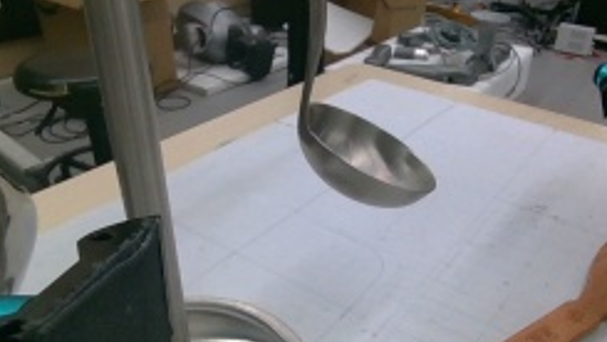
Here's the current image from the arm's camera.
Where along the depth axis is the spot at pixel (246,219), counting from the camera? Somewhere near 43.6 cm.
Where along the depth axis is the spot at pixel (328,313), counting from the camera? Somewhere near 34.2 cm.
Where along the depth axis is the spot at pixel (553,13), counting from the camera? Somewhere near 347.2 cm.
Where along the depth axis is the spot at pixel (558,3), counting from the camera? Somewhere near 353.4 cm.
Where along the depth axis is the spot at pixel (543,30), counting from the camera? Somewhere near 343.6 cm.
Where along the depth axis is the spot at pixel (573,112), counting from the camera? Somewhere near 233.7 cm.
